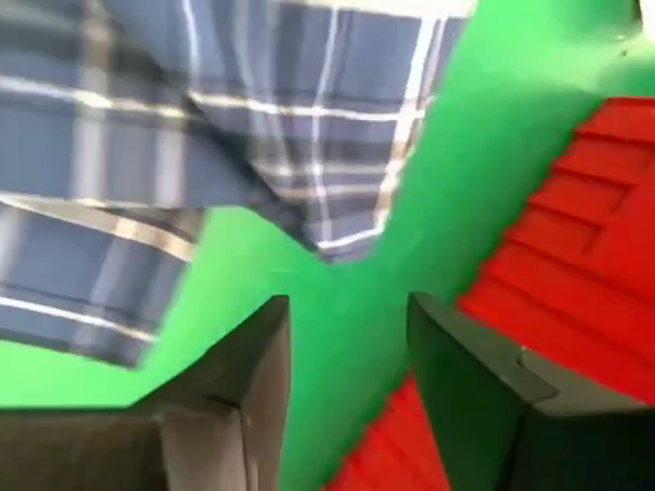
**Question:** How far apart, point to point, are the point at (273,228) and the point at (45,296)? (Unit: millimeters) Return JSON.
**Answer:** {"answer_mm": 140}

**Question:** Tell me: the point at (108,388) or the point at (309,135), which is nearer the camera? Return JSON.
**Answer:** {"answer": "point at (309,135)"}

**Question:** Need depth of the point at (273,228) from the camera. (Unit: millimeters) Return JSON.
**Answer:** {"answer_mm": 247}

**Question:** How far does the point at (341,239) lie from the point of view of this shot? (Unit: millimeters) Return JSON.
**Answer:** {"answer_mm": 132}

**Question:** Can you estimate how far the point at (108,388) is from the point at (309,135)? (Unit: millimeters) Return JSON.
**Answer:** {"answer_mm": 196}

